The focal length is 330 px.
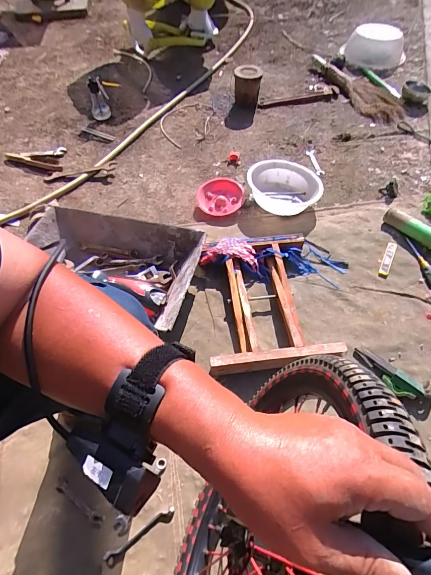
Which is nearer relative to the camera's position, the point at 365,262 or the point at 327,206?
the point at 365,262

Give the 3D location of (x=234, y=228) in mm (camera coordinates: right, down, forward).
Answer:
(62, -197, 1089)

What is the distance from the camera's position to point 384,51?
1.467 meters

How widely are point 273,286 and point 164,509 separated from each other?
571mm

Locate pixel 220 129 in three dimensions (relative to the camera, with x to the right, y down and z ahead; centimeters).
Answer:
(2.1, -68.4, 142.7)

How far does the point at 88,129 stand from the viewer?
4.890 ft

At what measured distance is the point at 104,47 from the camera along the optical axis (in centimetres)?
206.7

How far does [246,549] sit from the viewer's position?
38.3cm

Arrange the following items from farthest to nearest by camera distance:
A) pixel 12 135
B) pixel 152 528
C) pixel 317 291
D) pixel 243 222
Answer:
1. pixel 12 135
2. pixel 243 222
3. pixel 317 291
4. pixel 152 528

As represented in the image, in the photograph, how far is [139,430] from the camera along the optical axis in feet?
0.746

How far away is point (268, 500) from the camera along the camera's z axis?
0.602 ft

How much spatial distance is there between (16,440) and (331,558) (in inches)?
29.01

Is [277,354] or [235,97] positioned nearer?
[277,354]

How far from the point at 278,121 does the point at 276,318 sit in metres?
0.955

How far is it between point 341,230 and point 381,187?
11.28 inches

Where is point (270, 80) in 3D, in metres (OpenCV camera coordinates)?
(0.261, -0.982, 1.560)

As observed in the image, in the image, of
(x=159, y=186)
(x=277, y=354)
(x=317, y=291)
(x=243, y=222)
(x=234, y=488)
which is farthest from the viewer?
(x=159, y=186)

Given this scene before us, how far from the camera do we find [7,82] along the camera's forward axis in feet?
5.732

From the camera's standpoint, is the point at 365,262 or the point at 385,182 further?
the point at 385,182

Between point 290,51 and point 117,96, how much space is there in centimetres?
89.4

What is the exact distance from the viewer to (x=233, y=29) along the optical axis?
6.500 ft

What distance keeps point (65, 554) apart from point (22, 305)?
59.2cm

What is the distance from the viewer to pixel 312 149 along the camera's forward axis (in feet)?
4.214
